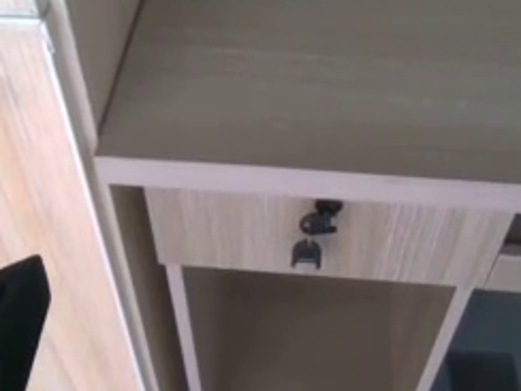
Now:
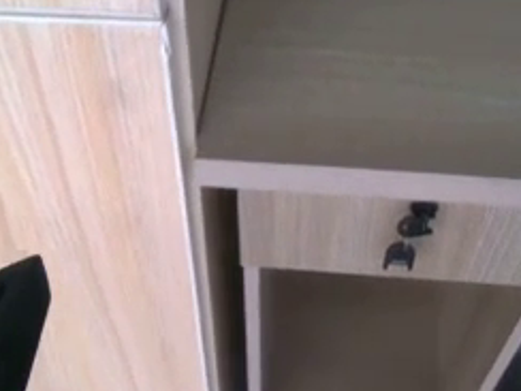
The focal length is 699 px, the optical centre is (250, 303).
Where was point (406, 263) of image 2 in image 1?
[314, 261]
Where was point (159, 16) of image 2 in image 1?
[37, 13]
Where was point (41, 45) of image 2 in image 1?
out of view
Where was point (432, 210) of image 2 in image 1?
[336, 208]
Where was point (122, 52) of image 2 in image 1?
[6, 49]
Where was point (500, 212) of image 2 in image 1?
[405, 210]
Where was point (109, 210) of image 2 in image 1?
[18, 207]
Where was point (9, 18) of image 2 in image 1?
out of view
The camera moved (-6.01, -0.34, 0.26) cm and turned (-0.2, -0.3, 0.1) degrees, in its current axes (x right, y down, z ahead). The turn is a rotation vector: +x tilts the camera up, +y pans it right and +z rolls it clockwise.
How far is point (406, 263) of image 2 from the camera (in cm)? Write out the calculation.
Same point in image 1: (314, 261)
Lens distortion: small
Corrected for the turn = (314, 261) rotated by (0.2, 0.3, -0.1) degrees = (318, 258)
Disparity in x = 318 - 406 = -88 px
Pixels from centre = 318 - 250 = 68 px
Depth = (focal length * move right - pixels from centre * move ahead) / disparity = (699 * (-6.01) - 68 * 0.26) / (-88) = (-4200.99 - 17.68) / (-88) = -4218.67 / (-88) = 47.9 cm
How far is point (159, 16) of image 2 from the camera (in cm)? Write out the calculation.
Same point in image 1: (37, 13)
Lens distortion: small
Corrected for the turn = (37, 13) rotated by (0.2, 0.3, -0.1) degrees = (40, 11)
Disparity in x = 40 - 159 = -119 px
Pixels from centre = 40 - 250 = -210 px
Depth = (focal length * move right - pixels from centre * move ahead) / disparity = (699 * (-6.01) - (-210) * 0.26) / (-119) = (-4200.99 - (-54.6)) / (-119) = -4146.39 / (-119) = 34.8 cm
